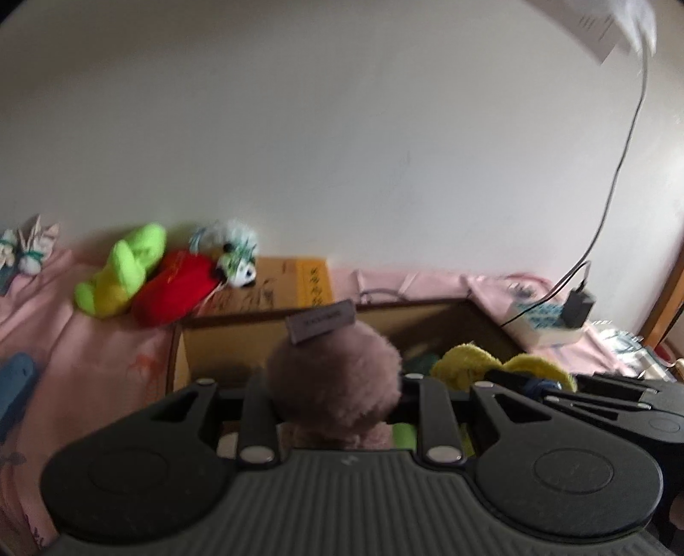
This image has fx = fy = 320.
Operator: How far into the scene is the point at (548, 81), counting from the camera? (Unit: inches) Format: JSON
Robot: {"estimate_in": 17.8}
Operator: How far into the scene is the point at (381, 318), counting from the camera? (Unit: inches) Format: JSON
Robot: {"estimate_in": 12.6}
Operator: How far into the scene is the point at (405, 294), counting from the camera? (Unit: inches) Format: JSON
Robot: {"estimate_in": 21.5}
